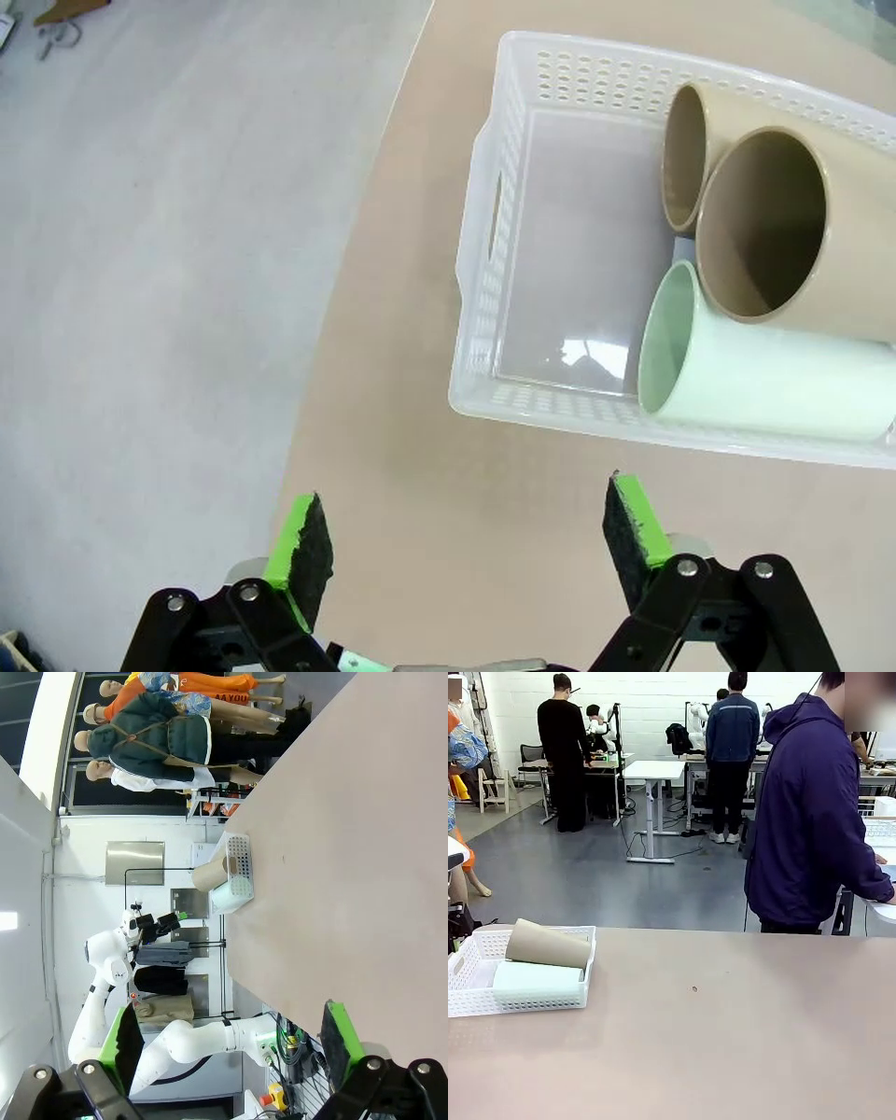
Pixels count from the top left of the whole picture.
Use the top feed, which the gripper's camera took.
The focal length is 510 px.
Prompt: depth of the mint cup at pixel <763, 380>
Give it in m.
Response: 0.192m

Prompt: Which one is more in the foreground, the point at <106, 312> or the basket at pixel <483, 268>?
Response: The basket at pixel <483, 268>

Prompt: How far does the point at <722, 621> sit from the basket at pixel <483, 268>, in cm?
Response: 22.8cm

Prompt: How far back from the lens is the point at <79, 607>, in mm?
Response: 1220mm

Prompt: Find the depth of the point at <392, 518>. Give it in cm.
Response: 34.2cm

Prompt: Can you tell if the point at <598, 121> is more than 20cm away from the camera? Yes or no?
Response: Yes

